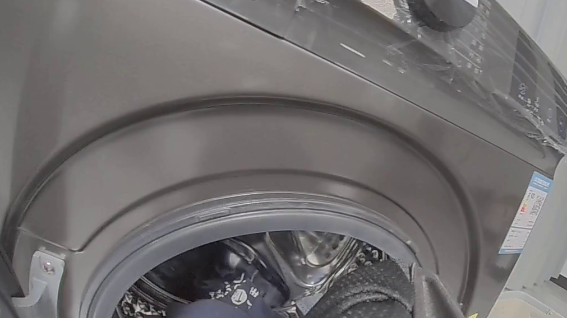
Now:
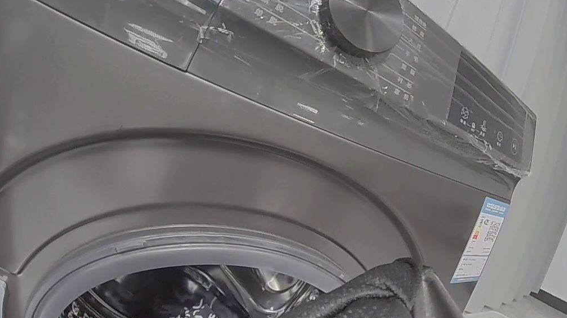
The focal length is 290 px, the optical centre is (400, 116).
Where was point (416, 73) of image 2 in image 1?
[483, 49]
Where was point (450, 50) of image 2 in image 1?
[510, 29]
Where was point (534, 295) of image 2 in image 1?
[553, 281]
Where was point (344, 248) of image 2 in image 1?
[410, 215]
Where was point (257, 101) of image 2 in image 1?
[348, 69]
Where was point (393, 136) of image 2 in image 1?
[462, 107]
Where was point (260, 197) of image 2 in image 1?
[340, 164]
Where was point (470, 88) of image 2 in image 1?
[526, 65]
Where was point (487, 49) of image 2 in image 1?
hidden
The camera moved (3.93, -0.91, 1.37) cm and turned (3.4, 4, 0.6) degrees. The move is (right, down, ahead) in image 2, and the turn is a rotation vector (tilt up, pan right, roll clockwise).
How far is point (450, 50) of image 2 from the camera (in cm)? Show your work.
Match in image 1: (510, 29)
Lens distortion: too large to triangulate
Depth by eye ~ 25.6 cm
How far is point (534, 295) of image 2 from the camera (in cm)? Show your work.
Match in image 1: (553, 281)
Lens distortion: too large to triangulate
Depth by eye ~ 194.8 cm
